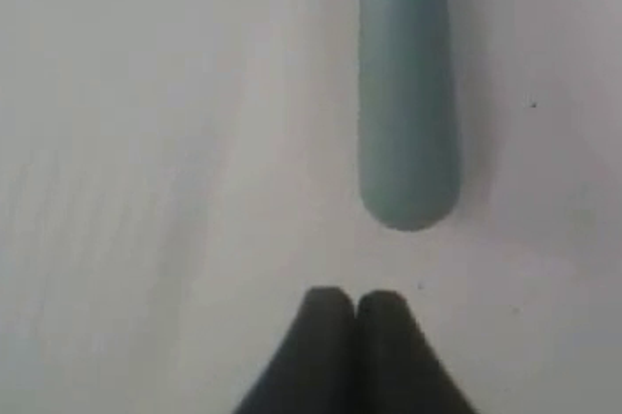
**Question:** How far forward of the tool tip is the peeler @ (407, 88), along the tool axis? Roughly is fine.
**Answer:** Approx. 0.09 metres.

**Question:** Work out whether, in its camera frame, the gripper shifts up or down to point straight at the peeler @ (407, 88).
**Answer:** Needs to go up.

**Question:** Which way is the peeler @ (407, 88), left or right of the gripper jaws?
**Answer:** For the peeler @ (407, 88), it's right.

